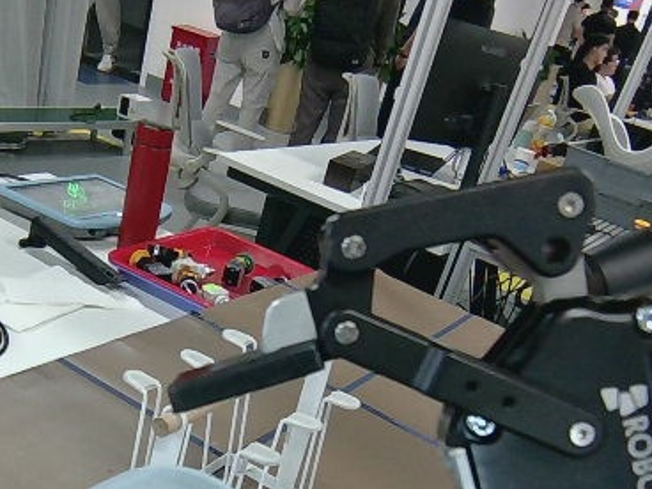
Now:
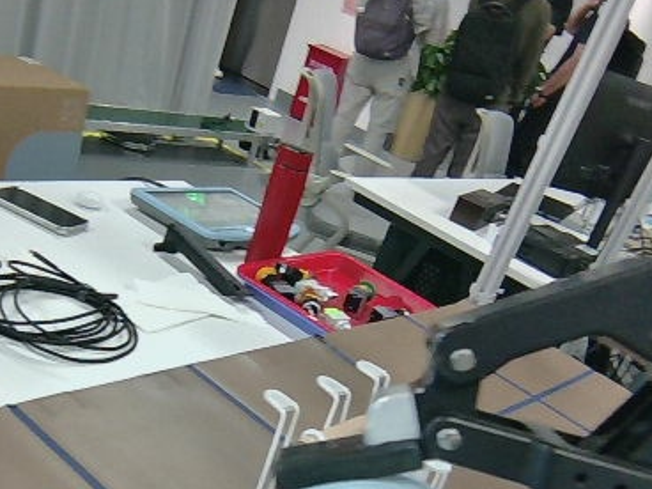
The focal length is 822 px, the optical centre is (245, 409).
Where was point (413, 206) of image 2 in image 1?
[287, 174]
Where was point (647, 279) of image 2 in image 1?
moved
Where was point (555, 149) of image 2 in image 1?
[410, 98]
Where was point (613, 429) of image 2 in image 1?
moved
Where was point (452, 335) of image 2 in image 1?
moved
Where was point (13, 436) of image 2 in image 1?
out of view
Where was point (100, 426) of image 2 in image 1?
out of view
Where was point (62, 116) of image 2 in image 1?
out of view
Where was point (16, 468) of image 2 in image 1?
out of view
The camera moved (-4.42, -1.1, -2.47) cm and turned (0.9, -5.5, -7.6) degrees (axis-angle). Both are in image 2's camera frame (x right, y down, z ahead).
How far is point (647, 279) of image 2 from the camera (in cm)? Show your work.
Same point in image 1: it moved, so can't triangulate
Depth by eye ≈ 19.9 cm
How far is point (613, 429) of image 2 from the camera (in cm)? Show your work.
Same point in image 1: it moved, so can't triangulate
Depth by eye ≈ 21.7 cm
